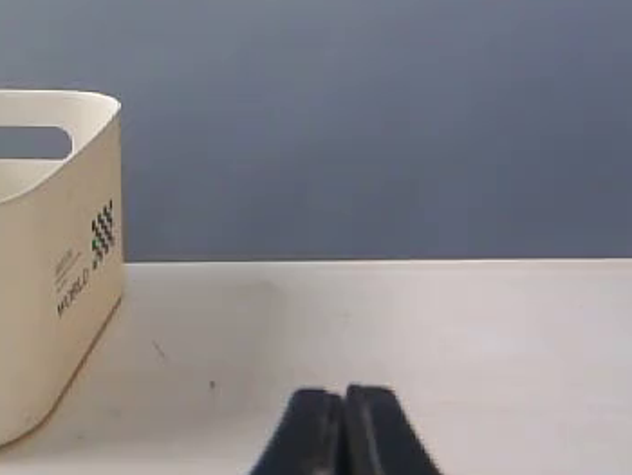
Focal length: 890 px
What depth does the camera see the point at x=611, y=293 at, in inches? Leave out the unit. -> 25.8
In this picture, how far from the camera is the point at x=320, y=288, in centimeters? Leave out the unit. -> 66.9
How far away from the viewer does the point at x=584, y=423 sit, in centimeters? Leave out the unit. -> 51.0
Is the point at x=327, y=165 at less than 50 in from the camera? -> yes
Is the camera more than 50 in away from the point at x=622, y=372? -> no
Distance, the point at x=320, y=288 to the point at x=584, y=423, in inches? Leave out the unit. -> 9.1
